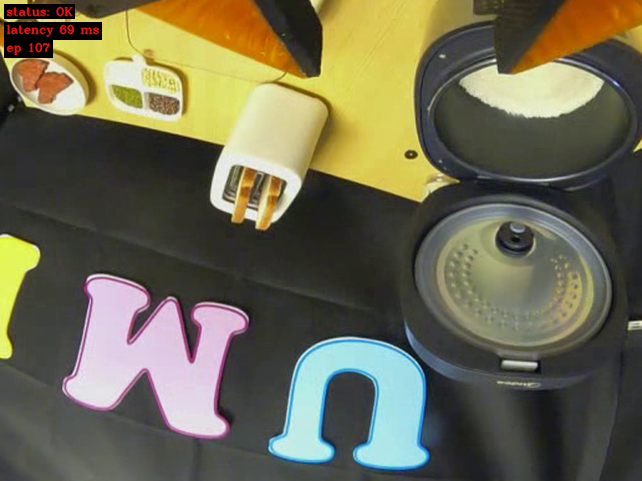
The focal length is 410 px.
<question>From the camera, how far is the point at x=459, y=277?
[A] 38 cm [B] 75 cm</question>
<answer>A</answer>
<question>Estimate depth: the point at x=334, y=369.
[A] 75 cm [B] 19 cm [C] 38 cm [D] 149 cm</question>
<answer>A</answer>
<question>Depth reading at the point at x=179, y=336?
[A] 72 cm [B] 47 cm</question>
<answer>A</answer>
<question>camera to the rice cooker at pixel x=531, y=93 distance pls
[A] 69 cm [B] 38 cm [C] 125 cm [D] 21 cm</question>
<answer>B</answer>
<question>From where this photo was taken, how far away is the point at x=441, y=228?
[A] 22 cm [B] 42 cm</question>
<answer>B</answer>
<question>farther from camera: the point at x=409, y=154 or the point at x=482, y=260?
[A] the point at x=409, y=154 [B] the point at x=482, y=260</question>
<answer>A</answer>
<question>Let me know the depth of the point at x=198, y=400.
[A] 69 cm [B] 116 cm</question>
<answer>A</answer>
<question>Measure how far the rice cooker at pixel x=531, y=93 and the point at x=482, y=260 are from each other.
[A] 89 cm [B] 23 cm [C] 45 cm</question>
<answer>B</answer>
